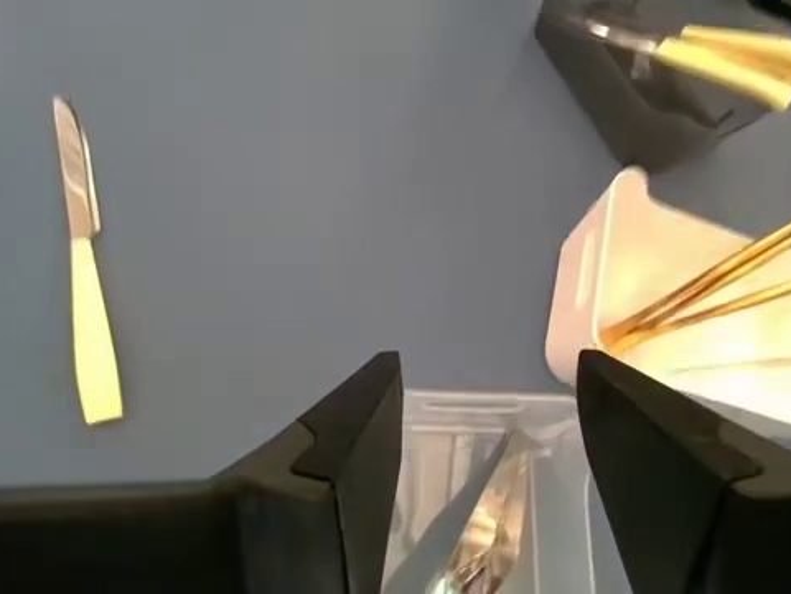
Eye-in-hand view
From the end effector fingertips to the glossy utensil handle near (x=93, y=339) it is 0.281m.
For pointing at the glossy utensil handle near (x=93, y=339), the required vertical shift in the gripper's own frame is down.
